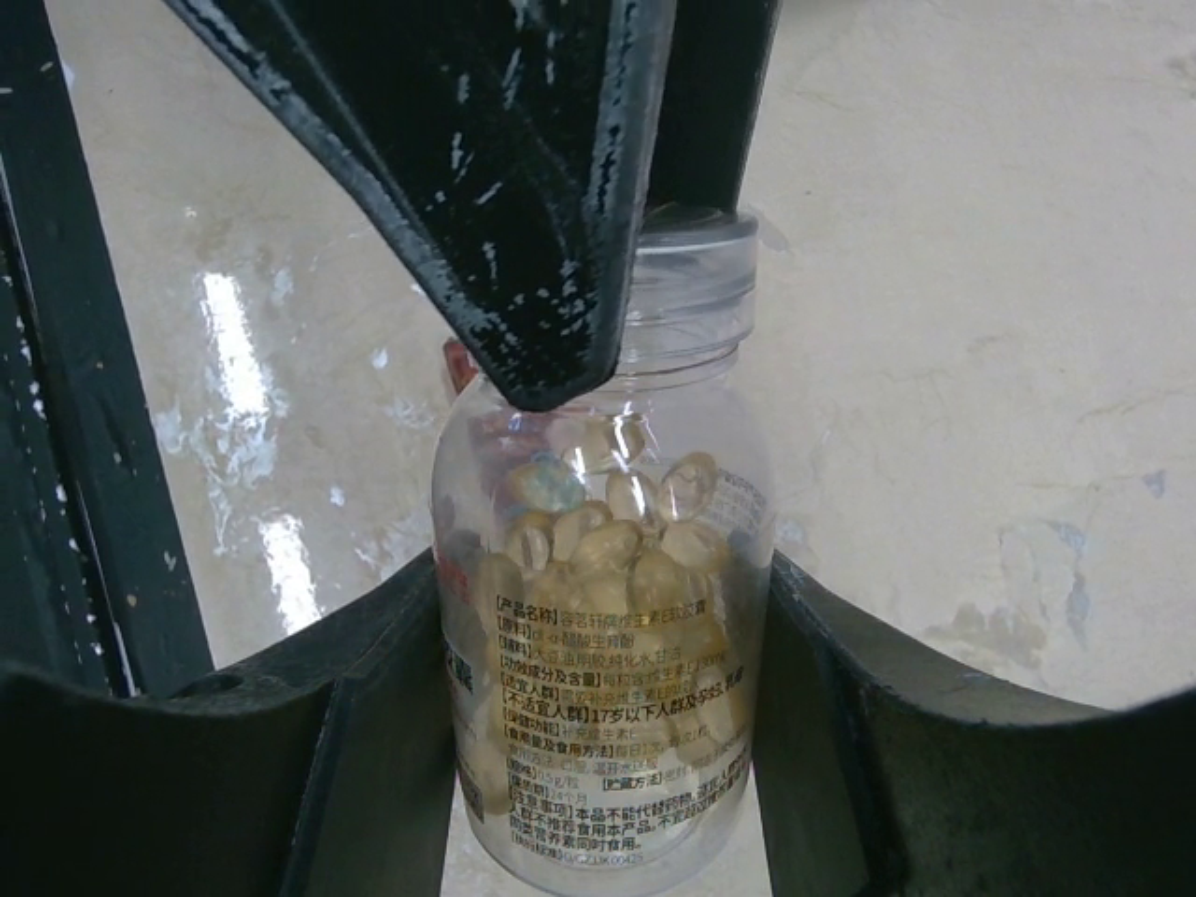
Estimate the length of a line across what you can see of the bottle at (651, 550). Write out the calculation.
Actual span ≈ 5.3 cm
Endpoints: (437, 563), (773, 543)
Span in pixels = √((773 - 437)² + (563 - 543)²) = 337 px
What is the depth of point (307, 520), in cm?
34.7
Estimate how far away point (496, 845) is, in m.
0.12
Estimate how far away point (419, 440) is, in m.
0.36
